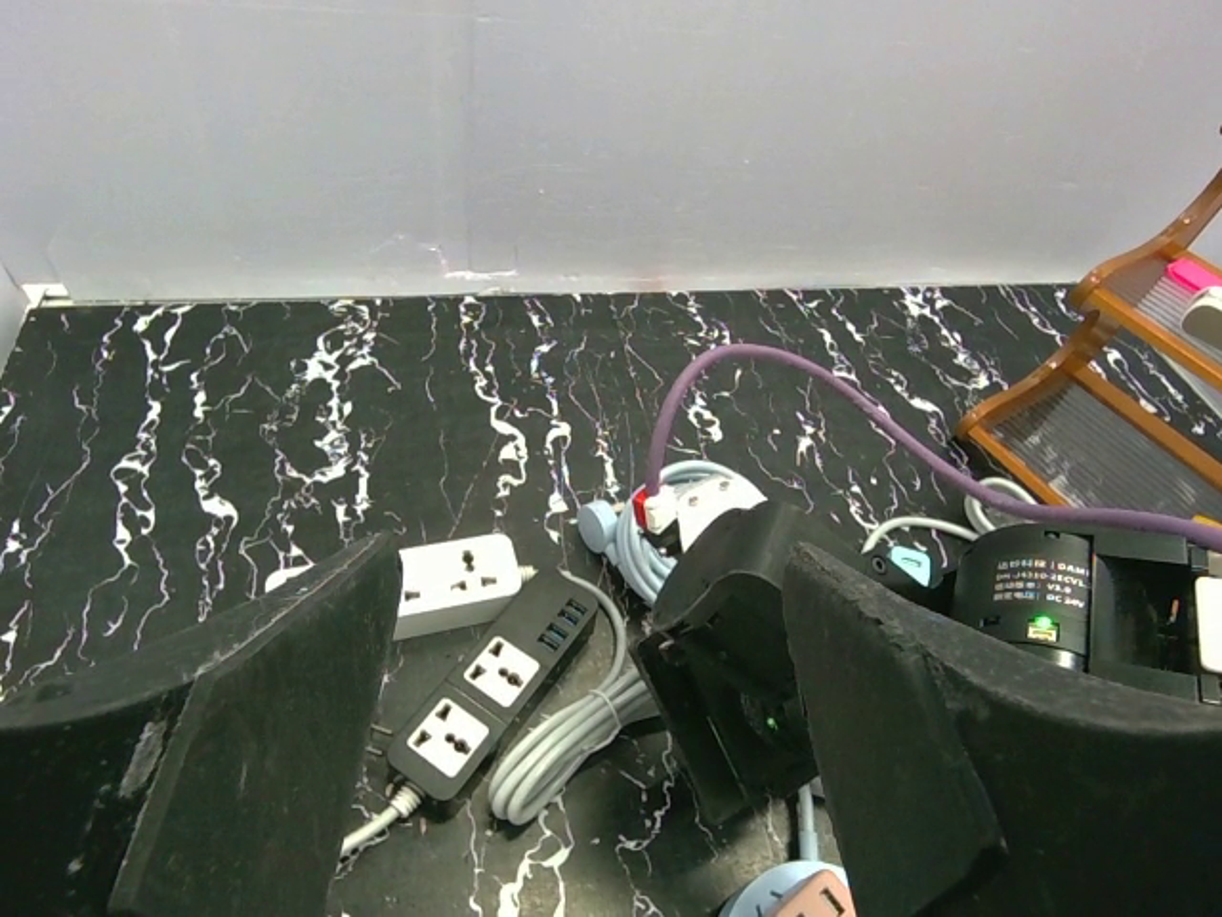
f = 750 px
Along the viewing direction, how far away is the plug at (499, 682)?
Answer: 0.444 m
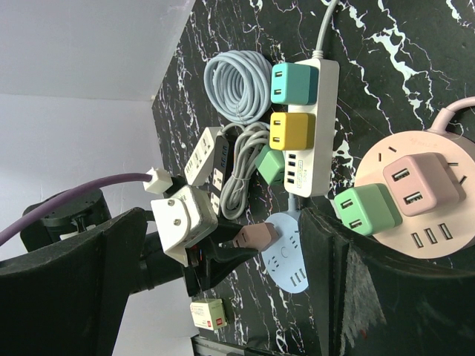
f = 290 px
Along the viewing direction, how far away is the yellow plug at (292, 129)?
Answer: 0.307 m
